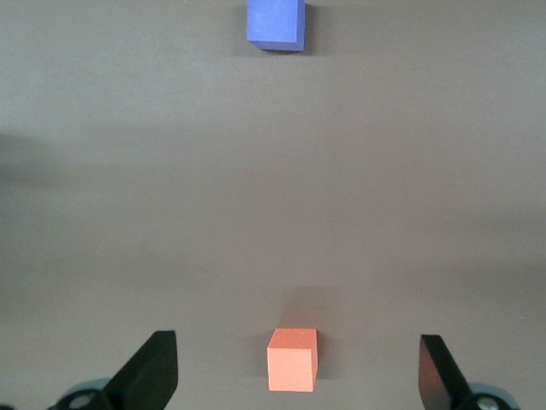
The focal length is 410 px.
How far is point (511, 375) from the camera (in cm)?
59.3
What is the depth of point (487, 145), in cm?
54.3
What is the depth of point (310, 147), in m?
0.562
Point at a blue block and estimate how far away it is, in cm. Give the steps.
Position in the image: (275, 27)
Edge pixels: (247, 19), (304, 19)
Span in the image = 304 - 247 = 57 px
Actual span ≈ 6.7 cm
Distance from the camera = focal length * actual span / span in the image = 410 * 6.7 / 57 = 48.2 cm
